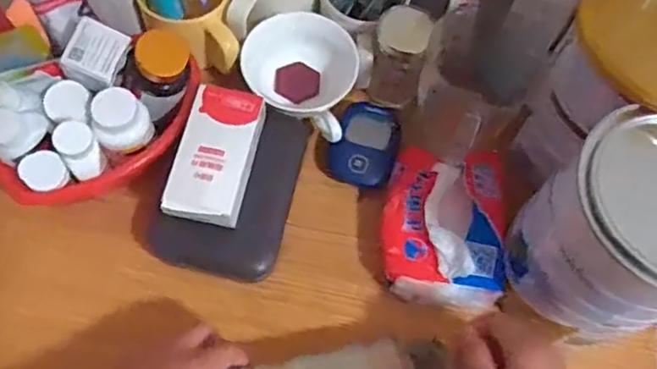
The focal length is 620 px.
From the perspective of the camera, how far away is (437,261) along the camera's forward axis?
500 mm

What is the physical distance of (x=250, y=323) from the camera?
531mm

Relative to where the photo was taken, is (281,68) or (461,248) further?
(281,68)

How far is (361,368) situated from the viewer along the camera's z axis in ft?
1.519

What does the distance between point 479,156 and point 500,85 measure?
6.6 centimetres

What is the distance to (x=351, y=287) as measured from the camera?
52.9 centimetres

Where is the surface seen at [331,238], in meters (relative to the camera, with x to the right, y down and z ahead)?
(0.003, 0.047, 0.541)

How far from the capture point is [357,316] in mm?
521

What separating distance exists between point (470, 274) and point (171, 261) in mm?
243

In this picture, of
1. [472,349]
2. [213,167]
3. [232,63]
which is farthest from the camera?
[232,63]

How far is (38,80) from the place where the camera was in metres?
0.497

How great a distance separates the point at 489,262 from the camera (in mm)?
490

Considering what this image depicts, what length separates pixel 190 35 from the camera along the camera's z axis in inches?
20.64

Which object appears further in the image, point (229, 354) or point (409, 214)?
point (409, 214)

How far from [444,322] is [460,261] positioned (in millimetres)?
51

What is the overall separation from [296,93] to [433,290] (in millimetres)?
223

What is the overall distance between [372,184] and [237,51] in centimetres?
16.7

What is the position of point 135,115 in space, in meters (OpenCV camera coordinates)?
(-0.153, -0.054, 0.488)

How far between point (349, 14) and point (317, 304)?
27.0 centimetres

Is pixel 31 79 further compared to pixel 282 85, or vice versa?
pixel 282 85

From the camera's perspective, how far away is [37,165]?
1.574 ft

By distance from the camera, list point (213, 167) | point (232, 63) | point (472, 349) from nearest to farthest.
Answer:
1. point (472, 349)
2. point (213, 167)
3. point (232, 63)

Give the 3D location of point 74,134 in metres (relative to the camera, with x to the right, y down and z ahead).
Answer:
(-0.191, -0.037, 0.466)
